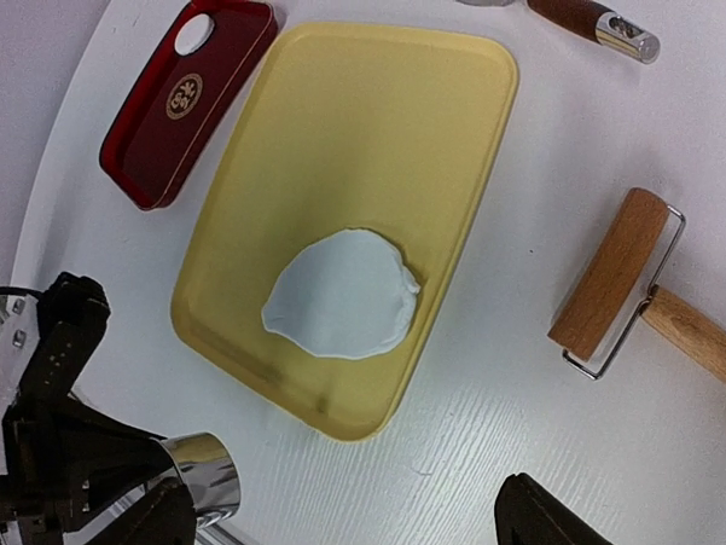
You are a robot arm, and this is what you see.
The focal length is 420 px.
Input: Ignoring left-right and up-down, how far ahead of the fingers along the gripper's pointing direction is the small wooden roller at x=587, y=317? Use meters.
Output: Close to 0.114 m.
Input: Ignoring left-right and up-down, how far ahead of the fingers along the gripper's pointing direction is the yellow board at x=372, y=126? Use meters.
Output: Close to 0.258 m.
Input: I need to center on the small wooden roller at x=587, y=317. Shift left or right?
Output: My answer: right.
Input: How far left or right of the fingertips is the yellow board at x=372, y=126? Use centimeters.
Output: About 1.6 cm right, I think.
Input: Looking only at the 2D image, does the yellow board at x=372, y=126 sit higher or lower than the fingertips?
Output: In the 2D image, the yellow board at x=372, y=126 appears higher than the fingertips.
